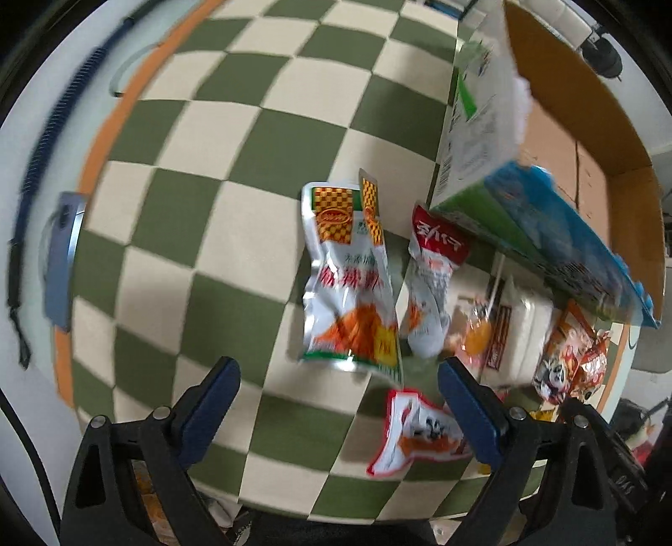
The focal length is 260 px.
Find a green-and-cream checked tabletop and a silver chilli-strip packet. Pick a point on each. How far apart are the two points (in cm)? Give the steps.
Green-and-cream checked tabletop: at (260, 138), depth ≈ 17.6 cm
Silver chilli-strip packet: at (350, 289), depth ≈ 18.1 cm
Offset across the image ≈ 14.0 cm
Depth offset = 18.1 - 17.6 = 0.5 cm
Distance = sqrt(offset across the image^2 + depth offset^2) = sqrt(14.0^2 + 0.5^2) = 14.0 cm
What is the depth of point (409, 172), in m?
0.189
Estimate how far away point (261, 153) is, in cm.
17.7
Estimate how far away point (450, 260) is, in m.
0.194
